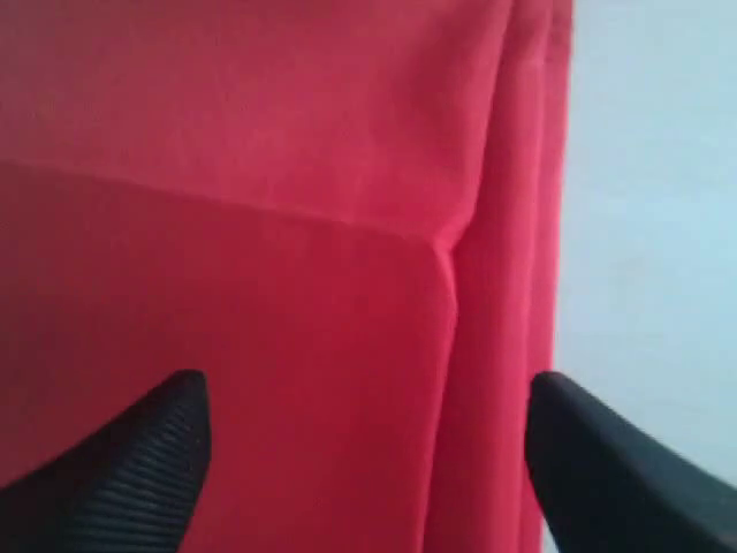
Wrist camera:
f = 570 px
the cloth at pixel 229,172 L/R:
left
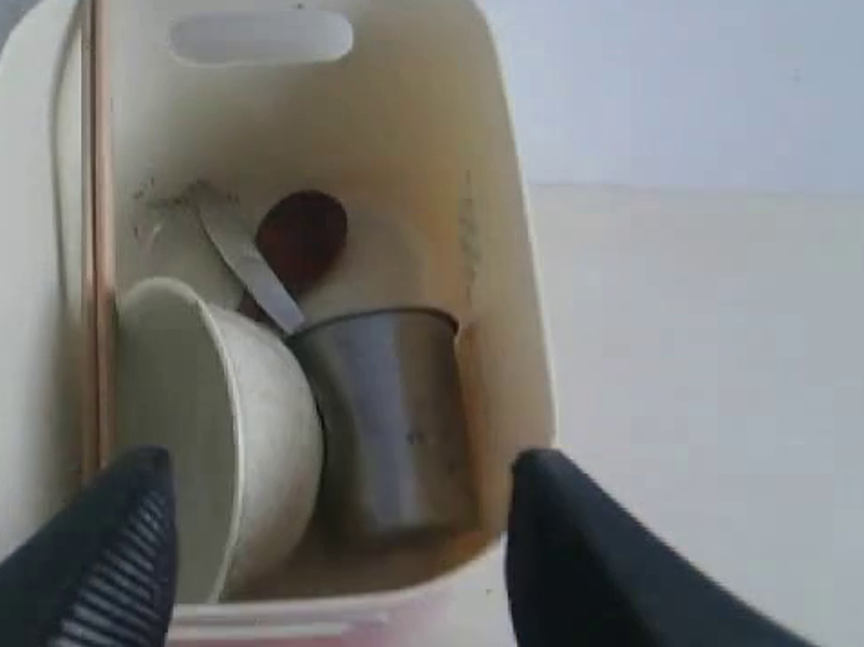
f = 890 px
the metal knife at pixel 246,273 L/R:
left
